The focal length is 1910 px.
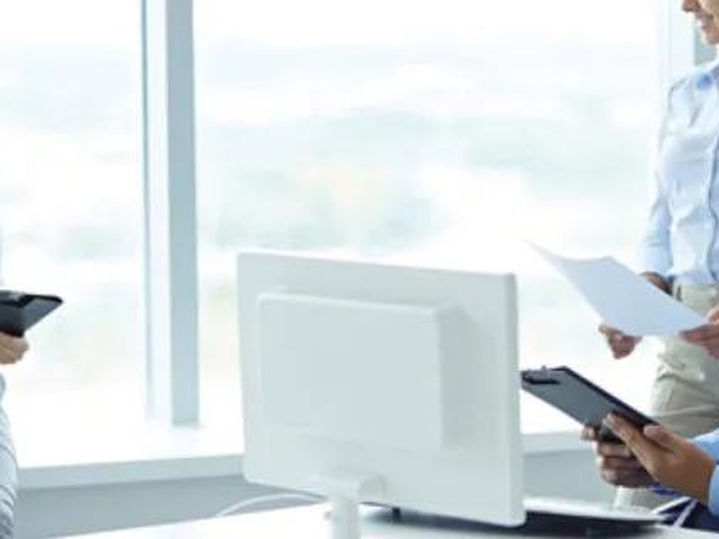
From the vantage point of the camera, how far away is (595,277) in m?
2.62

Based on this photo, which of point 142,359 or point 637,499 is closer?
point 637,499

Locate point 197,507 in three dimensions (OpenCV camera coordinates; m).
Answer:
(-0.34, 0.50, 4.04)

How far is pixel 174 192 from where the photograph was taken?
13.7ft

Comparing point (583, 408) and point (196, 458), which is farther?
point (196, 458)

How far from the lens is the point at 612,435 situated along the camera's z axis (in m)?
2.66

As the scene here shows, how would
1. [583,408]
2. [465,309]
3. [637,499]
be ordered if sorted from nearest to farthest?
[465,309] < [583,408] < [637,499]

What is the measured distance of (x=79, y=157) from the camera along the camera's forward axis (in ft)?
14.0

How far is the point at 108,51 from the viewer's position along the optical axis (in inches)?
168

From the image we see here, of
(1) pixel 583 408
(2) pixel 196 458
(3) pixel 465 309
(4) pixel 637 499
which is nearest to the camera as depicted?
(3) pixel 465 309

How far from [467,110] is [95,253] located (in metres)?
0.94

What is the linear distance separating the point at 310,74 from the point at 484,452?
241cm

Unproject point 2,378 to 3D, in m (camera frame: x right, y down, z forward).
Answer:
(-0.69, 0.21, 3.70)

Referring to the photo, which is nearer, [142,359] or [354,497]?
[354,497]

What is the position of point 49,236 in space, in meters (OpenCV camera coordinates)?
(-0.69, -0.07, 4.26)

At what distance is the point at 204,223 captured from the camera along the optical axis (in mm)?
4357

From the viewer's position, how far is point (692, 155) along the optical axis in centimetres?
328

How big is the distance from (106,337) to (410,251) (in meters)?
0.73

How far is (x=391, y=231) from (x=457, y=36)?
484mm

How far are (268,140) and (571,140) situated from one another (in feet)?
2.54

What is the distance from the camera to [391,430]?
6.95ft

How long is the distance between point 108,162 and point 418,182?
73 centimetres

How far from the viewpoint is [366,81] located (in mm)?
4435
